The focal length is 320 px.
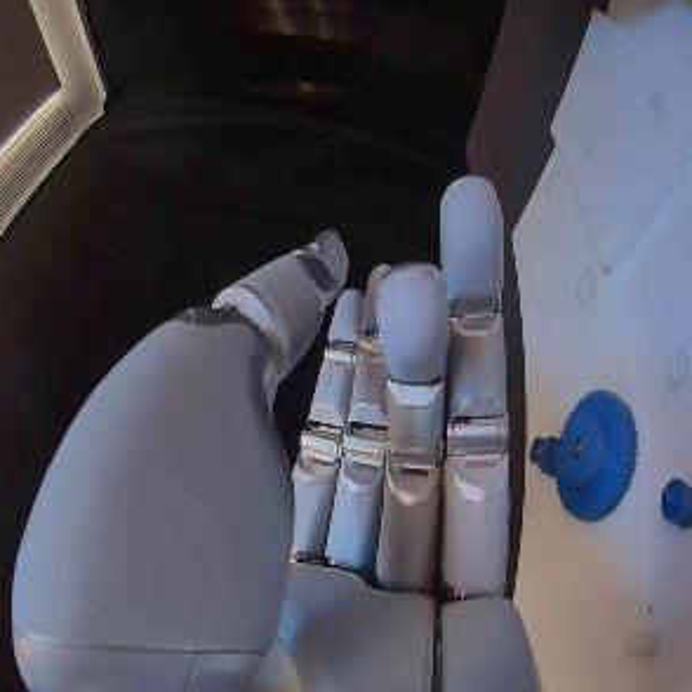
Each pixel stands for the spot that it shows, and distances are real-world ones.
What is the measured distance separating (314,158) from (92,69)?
3.144 feet

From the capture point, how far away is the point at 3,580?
1.114ft

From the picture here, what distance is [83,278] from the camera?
656mm

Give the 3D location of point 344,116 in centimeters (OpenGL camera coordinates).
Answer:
(2.4, 63.5, -103.2)

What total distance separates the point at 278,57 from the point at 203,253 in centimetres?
64.6

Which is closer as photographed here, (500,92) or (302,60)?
(500,92)

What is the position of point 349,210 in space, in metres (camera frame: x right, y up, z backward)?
(0.017, 0.290, -0.851)

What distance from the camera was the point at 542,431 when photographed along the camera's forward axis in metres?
0.24

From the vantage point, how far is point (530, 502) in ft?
0.75

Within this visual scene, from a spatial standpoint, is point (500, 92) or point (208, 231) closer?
point (500, 92)

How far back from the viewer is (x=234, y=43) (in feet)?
2.89

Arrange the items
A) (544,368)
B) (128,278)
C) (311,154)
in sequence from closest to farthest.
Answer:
(544,368)
(128,278)
(311,154)

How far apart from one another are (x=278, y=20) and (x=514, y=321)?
1.01 meters

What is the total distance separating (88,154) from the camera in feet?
2.83

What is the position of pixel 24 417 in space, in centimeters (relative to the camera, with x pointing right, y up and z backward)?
(-74.1, -12.5, -48.9)

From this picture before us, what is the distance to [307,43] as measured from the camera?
0.88 m

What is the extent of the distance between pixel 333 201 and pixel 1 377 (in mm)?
988

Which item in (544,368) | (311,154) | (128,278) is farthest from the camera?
(311,154)

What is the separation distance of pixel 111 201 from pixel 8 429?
620mm

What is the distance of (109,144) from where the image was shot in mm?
885

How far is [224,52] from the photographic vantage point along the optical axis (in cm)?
90.5

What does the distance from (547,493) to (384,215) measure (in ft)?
2.44
